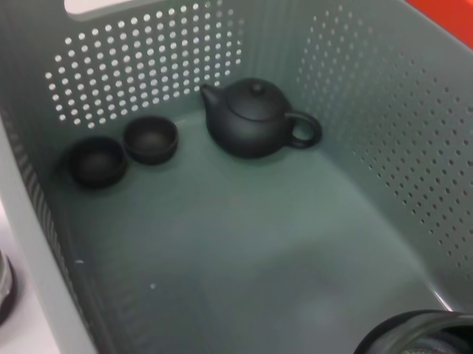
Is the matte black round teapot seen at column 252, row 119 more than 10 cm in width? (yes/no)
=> No
